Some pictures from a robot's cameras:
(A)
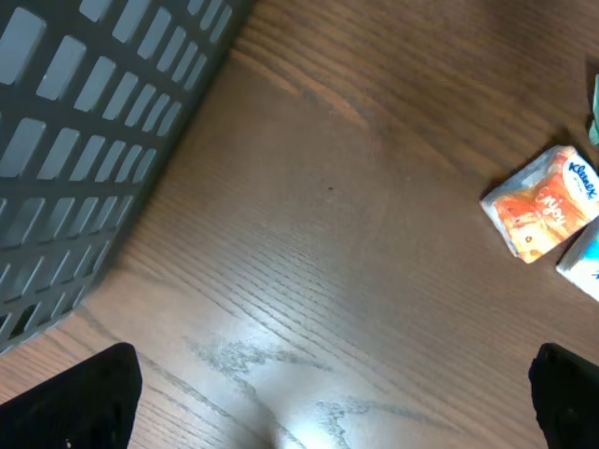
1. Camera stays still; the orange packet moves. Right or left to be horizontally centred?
left
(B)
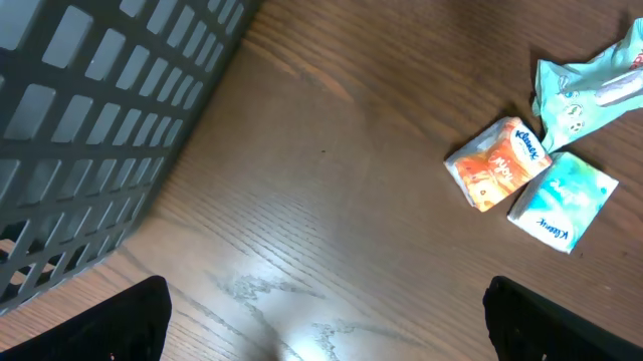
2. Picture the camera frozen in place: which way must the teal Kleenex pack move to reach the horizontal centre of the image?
left
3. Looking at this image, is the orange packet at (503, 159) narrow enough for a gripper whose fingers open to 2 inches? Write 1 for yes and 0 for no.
0
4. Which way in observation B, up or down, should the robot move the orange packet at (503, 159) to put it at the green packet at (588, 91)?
up
